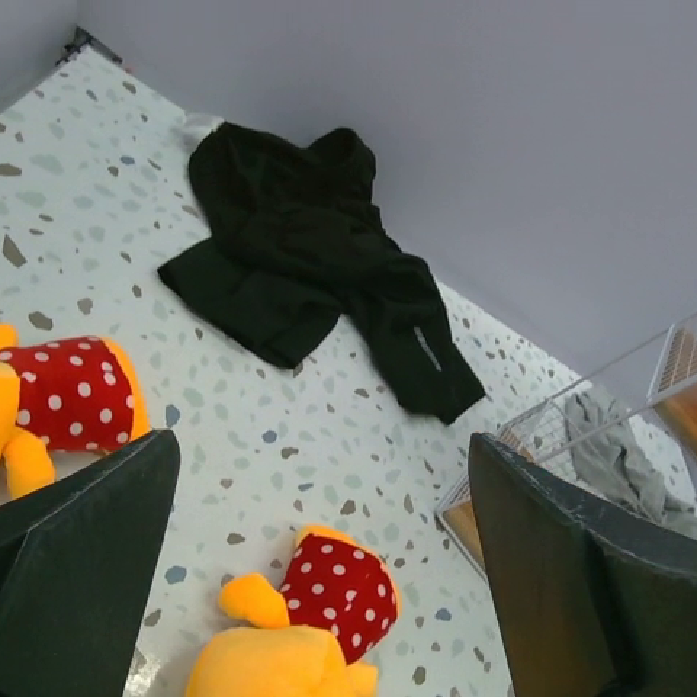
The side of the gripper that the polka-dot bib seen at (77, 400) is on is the left.
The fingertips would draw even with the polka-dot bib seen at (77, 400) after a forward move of 0.129 meters.
